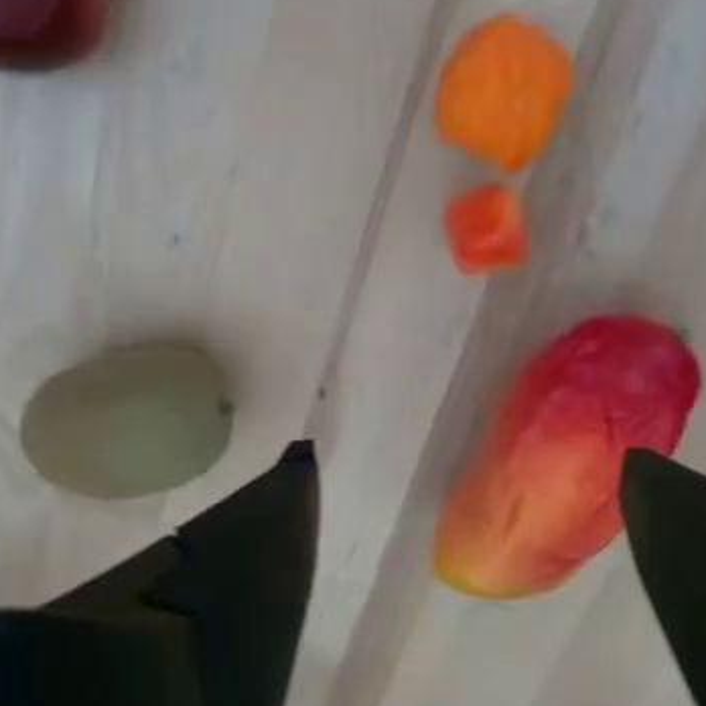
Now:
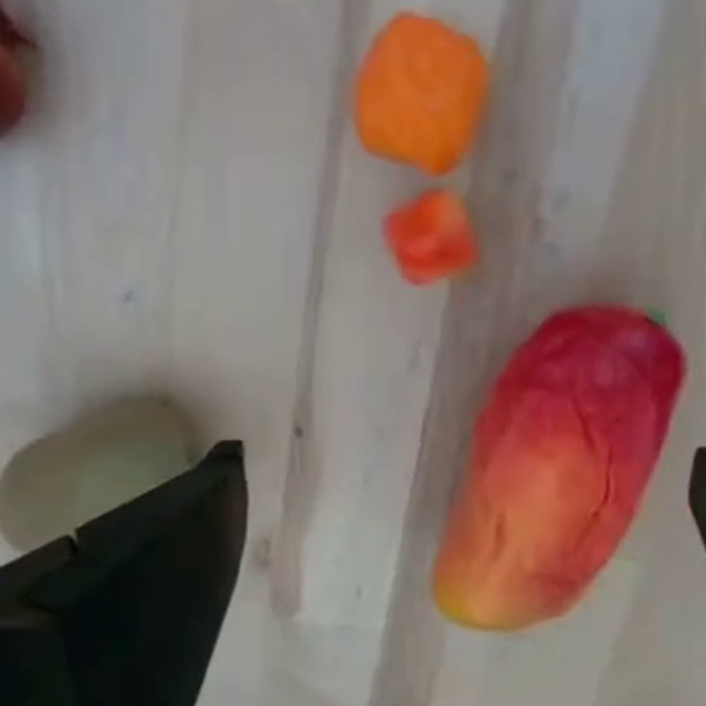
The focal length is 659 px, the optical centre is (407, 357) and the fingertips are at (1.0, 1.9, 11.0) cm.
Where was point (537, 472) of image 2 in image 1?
[558, 463]
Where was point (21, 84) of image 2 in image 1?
[101, 13]
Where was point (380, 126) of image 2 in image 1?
[466, 120]
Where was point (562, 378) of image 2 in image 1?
[593, 381]
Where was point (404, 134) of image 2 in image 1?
[486, 131]
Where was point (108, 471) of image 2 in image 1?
[141, 413]
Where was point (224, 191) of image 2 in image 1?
[289, 152]
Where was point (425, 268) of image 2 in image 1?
[478, 262]
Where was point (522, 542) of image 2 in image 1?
[533, 523]
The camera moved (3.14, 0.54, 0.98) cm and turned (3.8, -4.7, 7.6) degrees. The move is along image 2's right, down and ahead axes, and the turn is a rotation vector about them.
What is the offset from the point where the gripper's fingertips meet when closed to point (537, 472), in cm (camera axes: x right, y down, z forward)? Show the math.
In image 1: (558, 463)
Lens distortion: small
Without the rotation = (558, 463) rotated by (-3.8, 4.7, -7.6) degrees = (634, 486)
Disparity in x = 634 - 537 = 97 px
Pixels from centre = 634 - 407 = 227 px
Depth = (focal length * move right - pixels from centre * move ahead) / disparity = (659 * 3.14 - 227 * 0.98) / 97 = (2069.26 - 222.46) / 97 = 1846.8 / 97 = 19.0 cm
Right of the camera = (x - centre x) * depth / focal length = (537 - 407) * 19.0 / 659 = 3.7 cm
Down from the camera = (y - centre y) * depth / focal length = (472 - 357) * 19.0 / 659 = 3.3 cm
Offset = (right, down, depth) - fingertips = (3.7, 3.3, 19.0) - (1.0, 1.9, 11.0) = (2.7, 1.4, 8.0) cm
Between the fingers? no
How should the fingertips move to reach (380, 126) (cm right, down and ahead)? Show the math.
In image 1: (466, 120)
Lens distortion: small
Without the rotation = (466, 120) rotated by (-3.8, 4.7, -7.6) degrees = (490, 157)
Disparity in x = 490 - 380 = 110 px
Pixels from centre = 490 - 407 = 83 px
Depth = (focal length * move right - pixels from centre * move ahead) / disparity = (659 * 3.14 - 83 * 0.98) / 110 = (2069.26 - 81.34) / 110 = 1987.92 / 110 = 18.1 cm
Right of the camera = (x - centre x) * depth / focal length = (380 - 407) * 18.1 / 659 = -0.7 cm
Down from the camera = (y - centre y) * depth / focal length = (126 - 357) * 18.1 / 659 = -6.3 cm
Offset = (right, down, depth) - fingertips = (-0.7, -6.3, 18.1) - (1.0, 1.9, 11.0) = (-1.7, -8.2, 7.1) cm
Between the fingers? no
